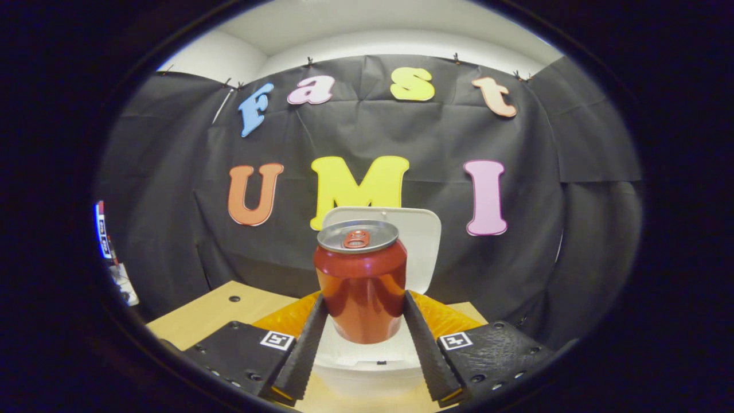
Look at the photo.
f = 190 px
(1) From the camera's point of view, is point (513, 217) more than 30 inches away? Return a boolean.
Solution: False
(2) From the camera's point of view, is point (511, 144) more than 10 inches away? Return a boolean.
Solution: True
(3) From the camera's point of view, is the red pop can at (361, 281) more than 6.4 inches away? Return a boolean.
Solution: False
